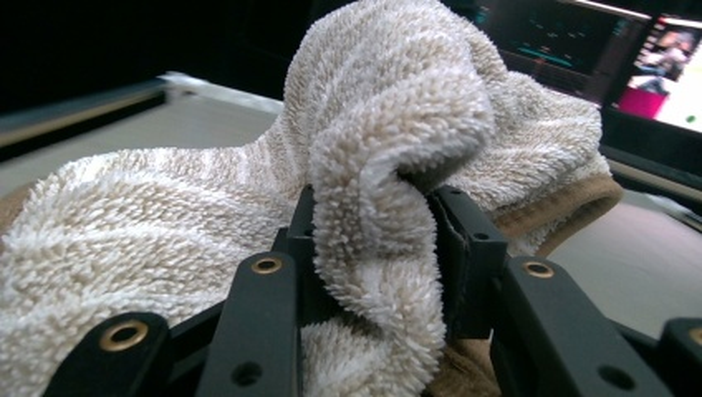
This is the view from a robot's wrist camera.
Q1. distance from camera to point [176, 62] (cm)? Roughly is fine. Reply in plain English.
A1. From the viewpoint of this photo, point [176, 62] is 127 cm away.

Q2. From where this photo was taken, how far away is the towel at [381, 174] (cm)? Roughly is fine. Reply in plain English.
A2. From where the picture was taken, the towel at [381, 174] is about 7 cm away.

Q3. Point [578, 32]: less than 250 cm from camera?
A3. Yes

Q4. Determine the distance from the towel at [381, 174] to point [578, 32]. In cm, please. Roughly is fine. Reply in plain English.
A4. The distance of the towel at [381, 174] from point [578, 32] is about 161 cm.

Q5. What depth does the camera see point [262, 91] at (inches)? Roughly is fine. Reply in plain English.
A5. From the viewpoint of this photo, point [262, 91] is 57 in away.

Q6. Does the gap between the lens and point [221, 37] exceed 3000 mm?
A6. No

